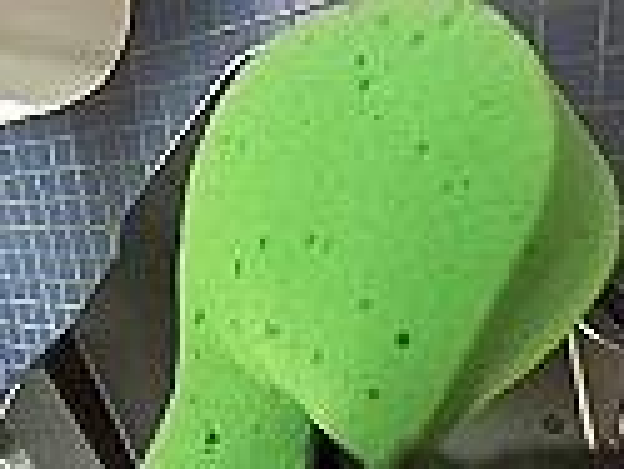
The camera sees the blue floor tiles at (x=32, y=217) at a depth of seventy-nine centimetres.
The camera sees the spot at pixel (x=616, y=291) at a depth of twenty-eight centimetres.
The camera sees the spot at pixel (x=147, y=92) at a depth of sixty-three centimetres.
